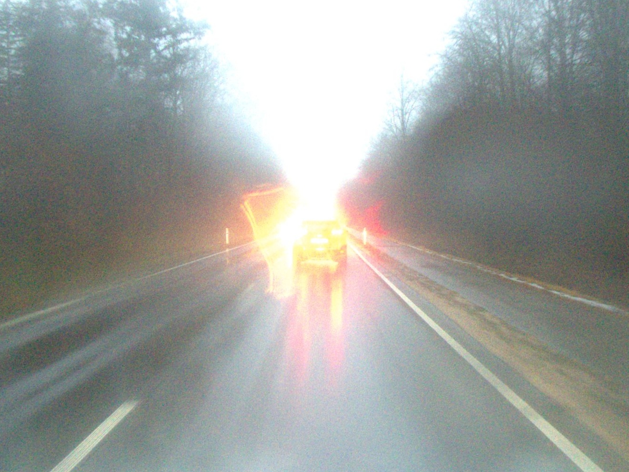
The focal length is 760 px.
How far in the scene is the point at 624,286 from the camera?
960 inches

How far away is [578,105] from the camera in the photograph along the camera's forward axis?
25.3 metres

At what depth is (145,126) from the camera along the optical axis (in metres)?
66.5

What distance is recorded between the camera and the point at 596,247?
2444 cm

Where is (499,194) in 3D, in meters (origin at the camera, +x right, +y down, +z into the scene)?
(10.71, -2.31, 43.88)

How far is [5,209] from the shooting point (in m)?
32.7

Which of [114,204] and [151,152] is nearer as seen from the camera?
[114,204]

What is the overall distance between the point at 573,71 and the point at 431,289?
11.7m

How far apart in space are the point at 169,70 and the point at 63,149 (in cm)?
3087

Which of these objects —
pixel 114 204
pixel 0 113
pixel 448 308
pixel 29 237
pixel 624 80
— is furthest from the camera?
pixel 114 204

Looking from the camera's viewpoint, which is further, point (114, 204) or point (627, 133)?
point (114, 204)

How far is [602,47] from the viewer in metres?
24.1

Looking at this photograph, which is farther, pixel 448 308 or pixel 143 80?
pixel 143 80

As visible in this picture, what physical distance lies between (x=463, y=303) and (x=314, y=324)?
29.8 ft

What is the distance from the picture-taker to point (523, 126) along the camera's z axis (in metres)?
33.9

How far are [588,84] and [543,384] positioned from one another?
20.4 meters

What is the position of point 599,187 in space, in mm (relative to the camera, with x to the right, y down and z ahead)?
(9271, -1508, 24591)

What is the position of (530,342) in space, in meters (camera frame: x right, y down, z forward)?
(2.88, 1.36, 10.17)

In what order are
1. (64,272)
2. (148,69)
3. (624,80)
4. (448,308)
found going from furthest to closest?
1. (148,69)
2. (64,272)
3. (624,80)
4. (448,308)

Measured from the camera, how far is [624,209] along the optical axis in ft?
80.1

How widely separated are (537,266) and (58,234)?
22.1 m

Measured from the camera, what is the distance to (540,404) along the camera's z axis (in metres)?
6.62

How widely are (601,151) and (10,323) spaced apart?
63.5 ft
